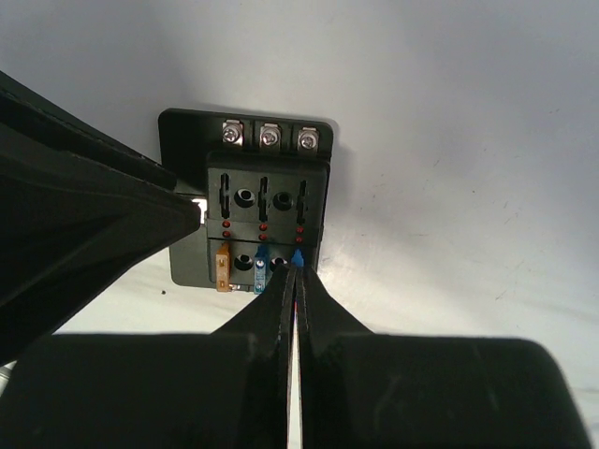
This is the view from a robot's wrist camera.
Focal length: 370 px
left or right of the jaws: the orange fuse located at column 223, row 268 left
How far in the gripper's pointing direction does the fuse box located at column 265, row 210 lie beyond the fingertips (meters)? 0.016 m
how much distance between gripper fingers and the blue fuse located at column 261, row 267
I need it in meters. 0.012 m
